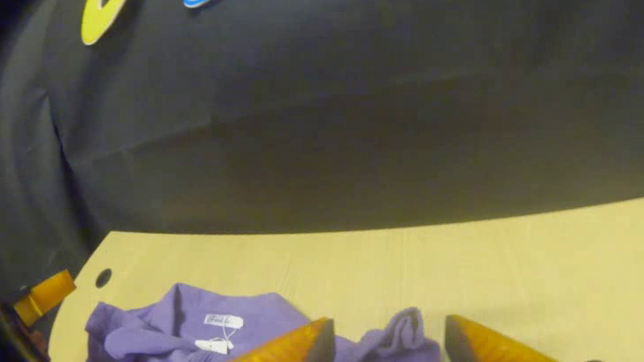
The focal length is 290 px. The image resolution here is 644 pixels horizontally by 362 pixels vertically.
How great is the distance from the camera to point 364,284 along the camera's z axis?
0.263m

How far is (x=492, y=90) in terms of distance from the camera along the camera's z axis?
208 millimetres

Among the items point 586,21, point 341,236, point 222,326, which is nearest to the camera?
point 586,21

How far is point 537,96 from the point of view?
19.4 cm

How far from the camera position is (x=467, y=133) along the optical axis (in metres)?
0.239

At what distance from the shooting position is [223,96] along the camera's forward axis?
29.8cm

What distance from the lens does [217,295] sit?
29.9 centimetres

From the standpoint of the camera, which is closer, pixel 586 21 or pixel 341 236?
pixel 586 21

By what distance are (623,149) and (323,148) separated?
34.3 cm

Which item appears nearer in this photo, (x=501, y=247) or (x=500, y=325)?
(x=500, y=325)

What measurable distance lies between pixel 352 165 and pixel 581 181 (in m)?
0.265

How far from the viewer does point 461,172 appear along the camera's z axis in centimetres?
26.2

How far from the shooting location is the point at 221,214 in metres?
0.406

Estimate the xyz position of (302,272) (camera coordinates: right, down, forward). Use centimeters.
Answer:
(-2.5, 11.4, 30.4)

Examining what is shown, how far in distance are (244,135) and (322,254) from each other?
17.8cm

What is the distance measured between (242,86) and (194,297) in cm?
27.6

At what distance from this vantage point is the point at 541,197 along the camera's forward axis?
24.7 cm

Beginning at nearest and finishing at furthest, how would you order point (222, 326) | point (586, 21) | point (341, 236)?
point (586, 21) < point (222, 326) < point (341, 236)

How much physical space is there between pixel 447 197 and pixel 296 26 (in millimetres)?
253

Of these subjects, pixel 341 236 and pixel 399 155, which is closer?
pixel 399 155

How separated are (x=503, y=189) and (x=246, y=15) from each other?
34.3 centimetres

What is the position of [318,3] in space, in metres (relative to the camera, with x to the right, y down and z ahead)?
(-0.015, -0.181, 0.211)

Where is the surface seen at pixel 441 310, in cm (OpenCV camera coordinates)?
(9.8, 12.9, 20.7)
